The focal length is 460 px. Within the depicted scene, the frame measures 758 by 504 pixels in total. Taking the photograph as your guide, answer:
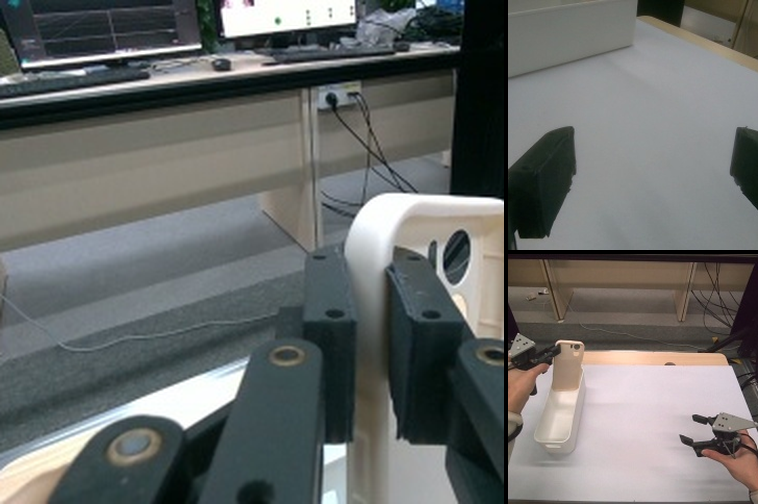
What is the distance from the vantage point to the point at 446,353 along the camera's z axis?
73mm

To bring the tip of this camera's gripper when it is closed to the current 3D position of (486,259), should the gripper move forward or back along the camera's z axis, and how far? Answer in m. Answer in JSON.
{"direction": "forward", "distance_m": 0.052}

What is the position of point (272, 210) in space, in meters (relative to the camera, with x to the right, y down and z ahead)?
(0.102, -0.196, 2.197)

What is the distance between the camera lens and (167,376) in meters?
1.398

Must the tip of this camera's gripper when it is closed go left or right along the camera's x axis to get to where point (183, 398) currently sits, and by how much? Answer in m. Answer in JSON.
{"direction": "left", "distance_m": 0.087}

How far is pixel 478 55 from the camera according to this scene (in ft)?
3.969

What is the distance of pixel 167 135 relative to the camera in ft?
4.932

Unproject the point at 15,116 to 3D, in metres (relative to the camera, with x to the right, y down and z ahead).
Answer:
(-0.443, -0.258, 0.946)

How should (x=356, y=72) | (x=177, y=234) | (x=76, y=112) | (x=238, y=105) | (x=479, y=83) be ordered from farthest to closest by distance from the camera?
(x=177, y=234) → (x=238, y=105) → (x=479, y=83) → (x=356, y=72) → (x=76, y=112)

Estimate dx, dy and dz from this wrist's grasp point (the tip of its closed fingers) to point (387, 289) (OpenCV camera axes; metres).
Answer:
(0.001, 0.000, -0.016)

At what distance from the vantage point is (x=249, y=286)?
175.3 cm

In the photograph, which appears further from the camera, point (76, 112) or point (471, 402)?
point (76, 112)

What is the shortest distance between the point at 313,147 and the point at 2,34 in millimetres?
1032

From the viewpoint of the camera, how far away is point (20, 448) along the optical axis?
4.089 ft

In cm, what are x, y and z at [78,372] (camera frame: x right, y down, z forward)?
(-51.3, 36.4, 146.6)

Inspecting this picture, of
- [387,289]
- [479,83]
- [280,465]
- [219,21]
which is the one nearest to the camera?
[280,465]

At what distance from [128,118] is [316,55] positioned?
680mm

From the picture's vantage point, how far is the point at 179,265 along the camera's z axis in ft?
6.434

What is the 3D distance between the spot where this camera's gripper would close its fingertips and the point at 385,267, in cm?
1.7

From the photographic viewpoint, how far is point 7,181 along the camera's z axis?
1.408m

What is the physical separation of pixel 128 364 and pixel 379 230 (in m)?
1.463

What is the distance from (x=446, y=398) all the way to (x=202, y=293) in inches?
66.99

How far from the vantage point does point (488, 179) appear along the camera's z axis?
1.386 meters

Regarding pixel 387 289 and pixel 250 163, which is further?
pixel 250 163

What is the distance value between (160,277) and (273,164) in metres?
0.651

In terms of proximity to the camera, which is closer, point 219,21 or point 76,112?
point 76,112
